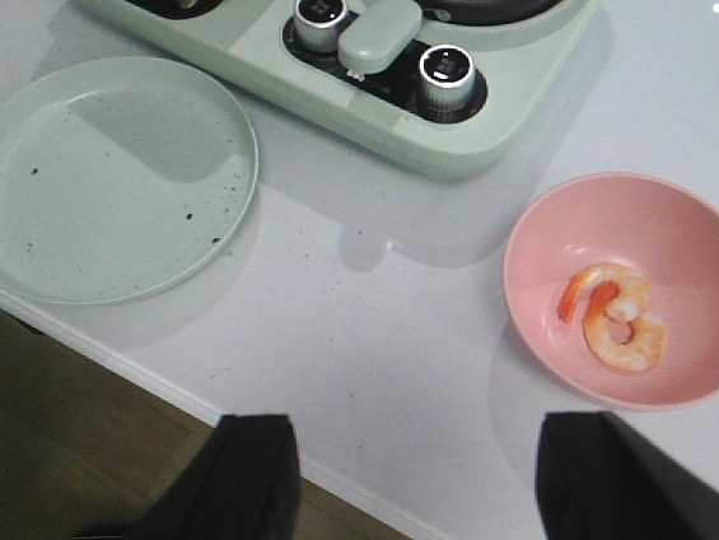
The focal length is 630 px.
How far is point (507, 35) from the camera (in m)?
0.39
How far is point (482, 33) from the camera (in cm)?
39.3
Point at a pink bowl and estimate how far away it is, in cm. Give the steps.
Pixel: (638, 222)
Endpoints: (553, 371), (714, 210)
Size in the image = √((714 - 553)² + (371 - 210)²) = 228 px
Physical size ≈ 12.4 cm
Distance = focal length · physical size / size in the image = 630 · 12.4 / 228 = 34.3 cm
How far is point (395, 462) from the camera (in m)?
0.34
